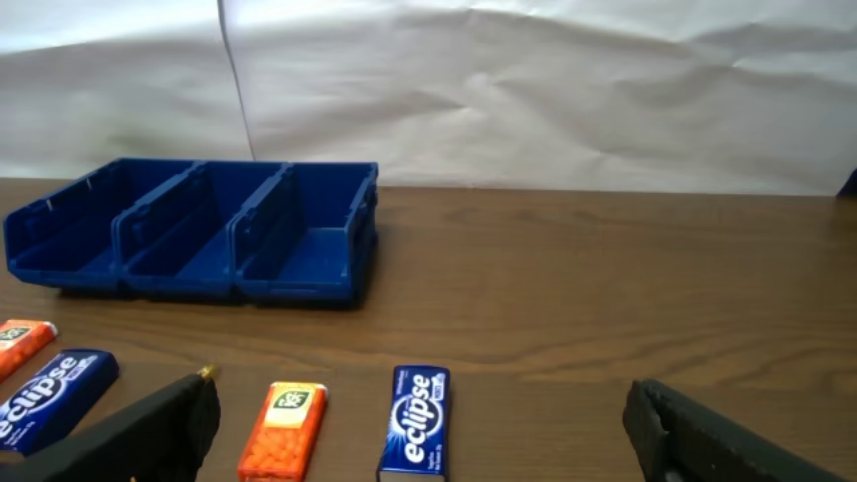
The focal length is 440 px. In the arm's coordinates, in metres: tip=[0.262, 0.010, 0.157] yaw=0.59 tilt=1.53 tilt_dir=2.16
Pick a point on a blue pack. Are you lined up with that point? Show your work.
Blue pack: pixel (415, 457)
Spot straight below the gripper: below the image
Error right in the image ≈ -0.008 m
Error up in the image ≈ 0.073 m
Image right, in the arm's axes = (cos(yaw), sin(yaw)) = (cos(0.59), sin(0.59)) = (0.831, 0.556)
Image up, in the arm's axes = (-sin(yaw), cos(yaw)) = (-0.556, 0.831)
Move = error right × image right + error up × image up = -0.008 × (0.831, 0.556) + 0.073 × (-0.556, 0.831) = (-0.047, 0.056) m
Goal = tip + move = (0.262, 0.010) + (-0.047, 0.056) = (0.215, 0.066) m
Distance to move = √((-0.047)² + 0.056²) = 0.073 m
Lined up (within 0.02 m)? 0.073 ≥ 0.02, so no
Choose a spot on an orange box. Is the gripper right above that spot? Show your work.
Orange box: pixel (277, 450)
Spot straight below the gripper: below the image
Error right in the image ≈ -0.088 m
Error up in the image ≈ 0.084 m
Image right, in the arm's axes = (cos(yaw), sin(yaw)) = (cos(0.59), sin(0.59)) = (0.831, 0.556)
Image up, in the arm's axes = (-sin(yaw), cos(yaw)) = (-0.556, 0.831)
Move = error right × image right + error up × image up = -0.088 × (0.831, 0.556) + 0.084 × (-0.556, 0.831) = (-0.120, 0.021) m
Goal = tip + move = (0.262, 0.010) + (-0.120, 0.021) = (0.142, 0.031) m
Distance to move = √((-0.120)² + 0.021²) = 0.122 m
Lined up (within 0.02 m)? 0.122 ≥ 0.02, so no
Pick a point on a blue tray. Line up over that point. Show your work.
Blue tray: pixel (174, 228)
Spot straight below the gripper: below the image
Error right in the image ≈ -0.252 m
Error up in the image ≈ 0.298 m
Image right, in the arm's axes = (cos(yaw), sin(yaw)) = (cos(0.59), sin(0.59)) = (0.831, 0.556)
Image up, in the arm's axes = (-sin(yaw), cos(yaw)) = (-0.556, 0.831)
Move = error right × image right + error up × image up = -0.252 × (0.831, 0.556) + 0.298 × (-0.556, 0.831) = (-0.375, 0.108) m
Goal = tip + move = (0.262, 0.010) + (-0.375, 0.108) = (-0.113, 0.118) m
Distance to move = √((-0.375)² + 0.108²) = 0.390 m
Lined up before moving (within 0.02 m)? 0.390 ≥ 0.02, so no
